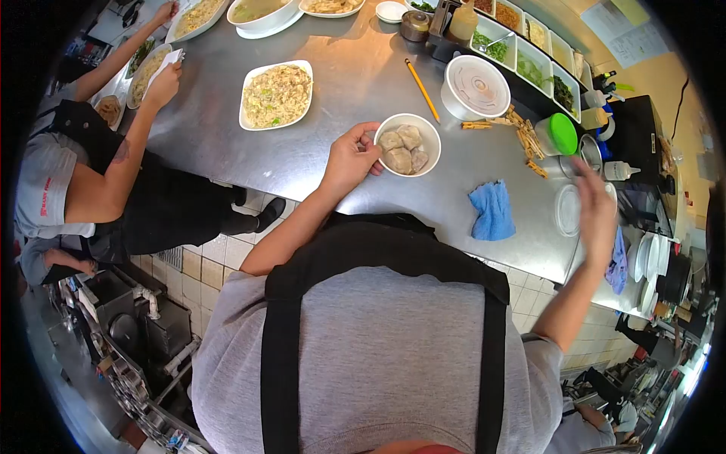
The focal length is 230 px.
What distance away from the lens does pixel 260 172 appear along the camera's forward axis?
16.37 inches

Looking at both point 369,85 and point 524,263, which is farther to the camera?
point 524,263

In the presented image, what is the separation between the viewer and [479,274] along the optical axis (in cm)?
22.1

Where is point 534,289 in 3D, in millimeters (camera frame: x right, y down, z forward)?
(1243, 380, 1403)

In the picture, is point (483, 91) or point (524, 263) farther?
point (524, 263)

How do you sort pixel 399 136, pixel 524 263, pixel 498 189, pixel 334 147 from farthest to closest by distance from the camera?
pixel 524 263
pixel 498 189
pixel 399 136
pixel 334 147

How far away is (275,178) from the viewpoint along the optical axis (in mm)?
420

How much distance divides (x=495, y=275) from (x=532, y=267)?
0.361 meters

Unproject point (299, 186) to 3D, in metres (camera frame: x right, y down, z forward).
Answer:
(-0.136, -0.101, 0.426)

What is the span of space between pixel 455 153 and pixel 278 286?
404 millimetres

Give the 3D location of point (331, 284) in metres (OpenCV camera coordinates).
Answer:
(-0.034, 0.039, 0.199)

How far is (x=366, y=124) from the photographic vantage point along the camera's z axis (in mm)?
327

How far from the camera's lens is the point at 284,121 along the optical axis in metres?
0.365

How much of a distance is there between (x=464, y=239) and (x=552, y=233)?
279 millimetres

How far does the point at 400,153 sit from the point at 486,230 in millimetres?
239

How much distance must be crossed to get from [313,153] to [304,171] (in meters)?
0.038

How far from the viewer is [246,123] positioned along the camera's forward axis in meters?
0.361

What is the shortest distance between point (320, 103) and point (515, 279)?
1588mm

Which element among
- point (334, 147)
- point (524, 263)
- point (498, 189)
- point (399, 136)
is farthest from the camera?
point (524, 263)

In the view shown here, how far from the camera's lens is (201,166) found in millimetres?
405

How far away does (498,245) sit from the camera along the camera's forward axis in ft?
1.532

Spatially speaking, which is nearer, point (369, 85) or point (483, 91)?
point (483, 91)

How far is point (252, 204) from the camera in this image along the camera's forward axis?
125.2 cm
